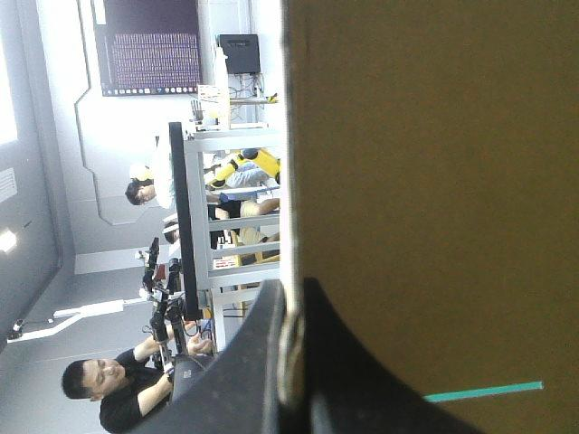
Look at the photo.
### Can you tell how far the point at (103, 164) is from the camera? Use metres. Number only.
4.88

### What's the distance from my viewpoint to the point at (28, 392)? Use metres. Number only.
3.55

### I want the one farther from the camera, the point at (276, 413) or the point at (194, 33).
point at (194, 33)

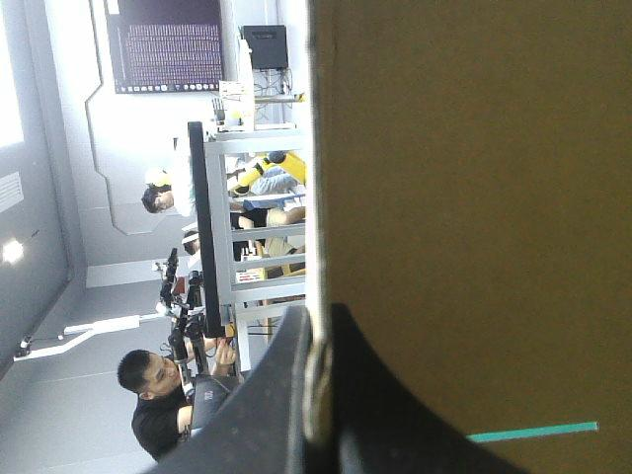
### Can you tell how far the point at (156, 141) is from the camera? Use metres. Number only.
4.87

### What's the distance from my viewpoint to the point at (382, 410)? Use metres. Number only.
0.07

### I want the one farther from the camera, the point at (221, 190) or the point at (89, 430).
point at (89, 430)

